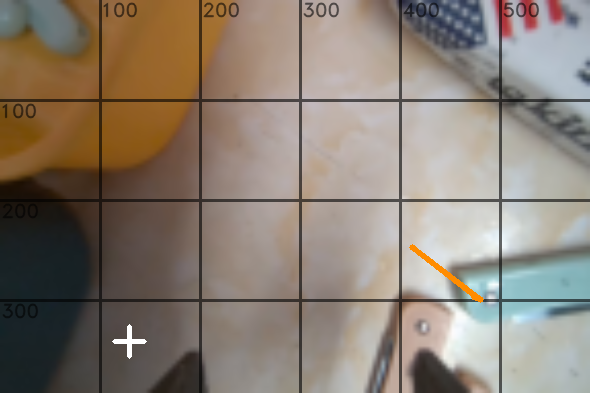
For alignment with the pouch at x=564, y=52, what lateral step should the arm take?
right 92 mm
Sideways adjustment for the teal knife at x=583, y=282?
right 118 mm
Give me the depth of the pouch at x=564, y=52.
about 105 mm
